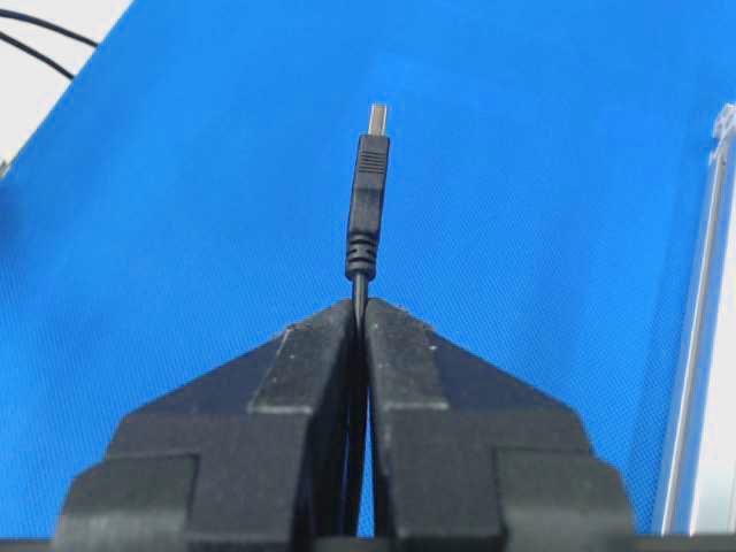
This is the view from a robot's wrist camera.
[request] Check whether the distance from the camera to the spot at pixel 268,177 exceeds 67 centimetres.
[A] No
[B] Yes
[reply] A
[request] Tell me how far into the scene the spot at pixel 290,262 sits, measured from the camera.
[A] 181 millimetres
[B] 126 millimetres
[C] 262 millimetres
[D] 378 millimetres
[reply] C
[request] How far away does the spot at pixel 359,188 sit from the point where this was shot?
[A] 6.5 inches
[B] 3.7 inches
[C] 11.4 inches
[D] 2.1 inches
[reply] A
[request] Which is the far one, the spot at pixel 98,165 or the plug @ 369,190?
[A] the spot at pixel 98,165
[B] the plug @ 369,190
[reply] A
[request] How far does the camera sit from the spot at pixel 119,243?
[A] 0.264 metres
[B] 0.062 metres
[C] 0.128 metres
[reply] A
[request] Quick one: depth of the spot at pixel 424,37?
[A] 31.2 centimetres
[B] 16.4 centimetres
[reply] A
